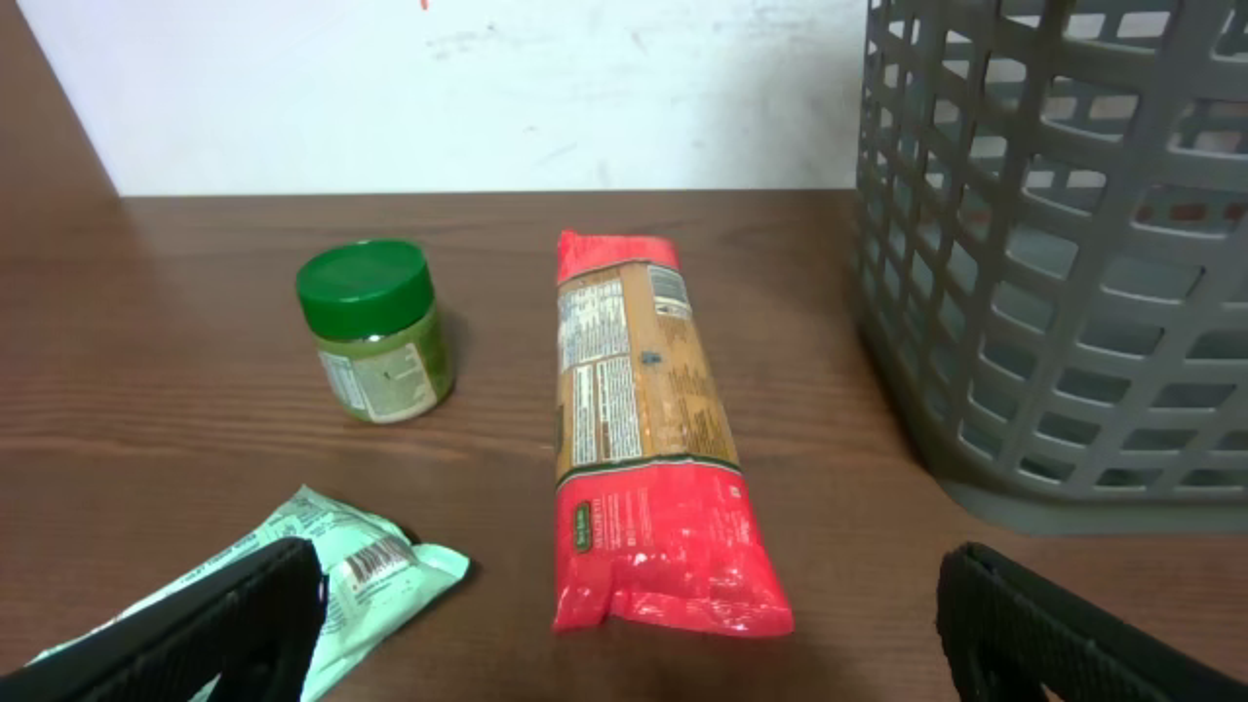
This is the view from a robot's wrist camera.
Would the green-lidded jar located at 365,283 go between two walls 0.1m apart? Write 1 for yes and 0 for no. Answer: 1
